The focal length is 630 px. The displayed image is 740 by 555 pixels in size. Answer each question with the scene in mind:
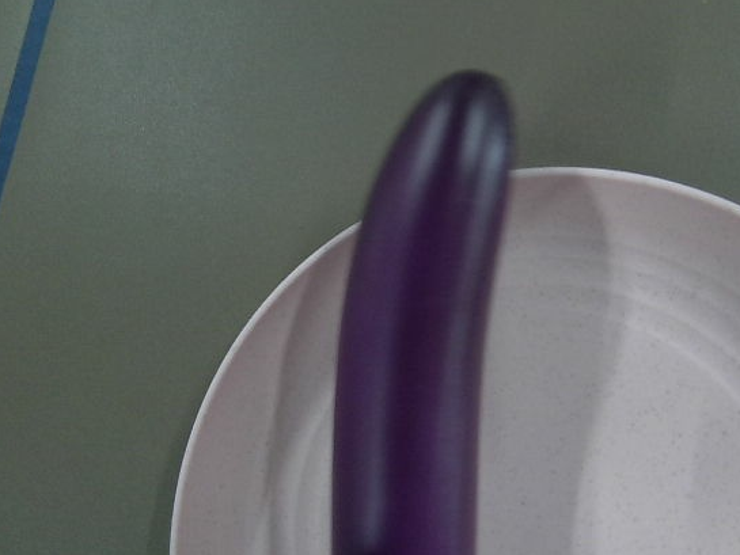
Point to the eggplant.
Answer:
(413, 369)

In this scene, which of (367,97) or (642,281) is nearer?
(642,281)

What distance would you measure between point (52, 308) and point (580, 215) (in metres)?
0.203

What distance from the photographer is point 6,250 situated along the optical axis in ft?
0.863

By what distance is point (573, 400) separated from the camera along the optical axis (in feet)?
0.669

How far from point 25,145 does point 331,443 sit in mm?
182

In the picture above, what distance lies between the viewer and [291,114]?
248 mm

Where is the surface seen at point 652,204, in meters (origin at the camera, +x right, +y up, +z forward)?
(0.085, 0.022, 0.189)

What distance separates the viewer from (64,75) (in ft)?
0.894

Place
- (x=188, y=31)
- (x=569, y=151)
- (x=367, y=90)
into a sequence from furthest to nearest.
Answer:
(x=188, y=31), (x=367, y=90), (x=569, y=151)

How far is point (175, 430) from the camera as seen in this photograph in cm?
23.5

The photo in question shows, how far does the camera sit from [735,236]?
0.184 meters

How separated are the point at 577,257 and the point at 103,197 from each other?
185 mm

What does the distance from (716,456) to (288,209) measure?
0.551 ft

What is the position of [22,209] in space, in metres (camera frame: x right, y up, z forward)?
(-0.143, 0.028, 0.265)

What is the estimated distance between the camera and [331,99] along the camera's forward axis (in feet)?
0.805

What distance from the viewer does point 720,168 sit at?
0.212 metres

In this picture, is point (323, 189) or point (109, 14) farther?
point (109, 14)
